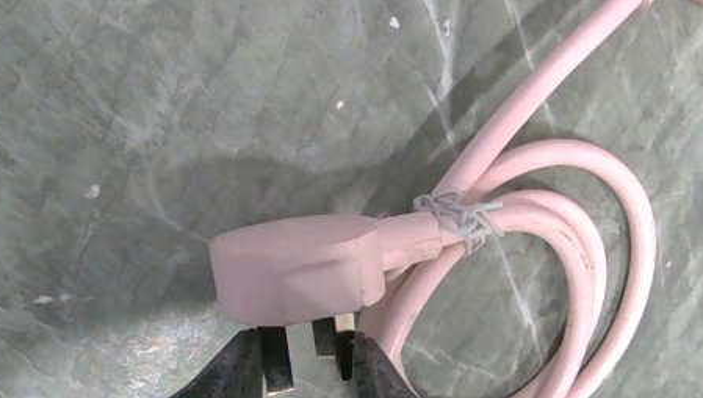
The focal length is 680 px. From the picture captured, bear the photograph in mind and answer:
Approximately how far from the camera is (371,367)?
0.114m

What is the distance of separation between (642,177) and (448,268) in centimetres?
8.0

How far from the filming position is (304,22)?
15.6cm

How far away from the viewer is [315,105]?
0.529ft

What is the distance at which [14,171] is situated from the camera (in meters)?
0.138

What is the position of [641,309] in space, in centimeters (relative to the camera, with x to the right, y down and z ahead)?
(9.3, 3.6, 21.7)

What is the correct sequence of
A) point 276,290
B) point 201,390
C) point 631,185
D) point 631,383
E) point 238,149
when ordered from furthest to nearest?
point 631,383 → point 631,185 → point 238,149 → point 276,290 → point 201,390

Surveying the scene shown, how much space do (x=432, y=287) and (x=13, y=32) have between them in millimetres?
110

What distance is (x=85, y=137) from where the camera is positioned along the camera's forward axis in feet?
0.465

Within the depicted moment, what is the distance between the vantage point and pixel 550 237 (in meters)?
0.194

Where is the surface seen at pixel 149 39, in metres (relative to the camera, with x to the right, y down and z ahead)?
(-0.042, -0.033, 0.143)

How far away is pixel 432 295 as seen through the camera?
0.622 ft

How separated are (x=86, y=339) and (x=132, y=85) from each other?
5.8 centimetres

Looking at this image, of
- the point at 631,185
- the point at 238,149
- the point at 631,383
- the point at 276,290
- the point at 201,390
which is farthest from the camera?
the point at 631,383

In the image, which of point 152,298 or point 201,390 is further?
point 152,298

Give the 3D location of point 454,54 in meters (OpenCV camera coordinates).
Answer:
(0.026, -0.036, 0.173)

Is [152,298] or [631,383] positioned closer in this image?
[152,298]

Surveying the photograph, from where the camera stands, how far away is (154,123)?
5.79 inches

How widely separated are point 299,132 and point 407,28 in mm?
36

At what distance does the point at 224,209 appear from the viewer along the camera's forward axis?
15.8 centimetres

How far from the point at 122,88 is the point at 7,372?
2.69 inches

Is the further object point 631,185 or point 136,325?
point 631,185

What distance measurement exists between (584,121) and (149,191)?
0.122 metres
